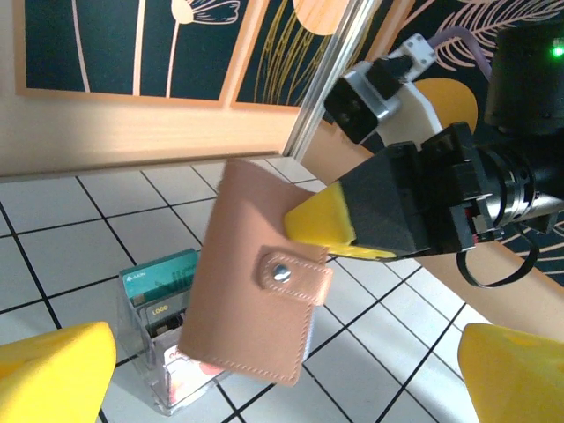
For alignment with the holder at (250, 308), what lateral step should the arm take, in cm? Number only. Count right as positive. -1.7
How far ahead of your fingertips is the holder at (250, 308), counting only the way the gripper faces, in cm? Number only. 6.7
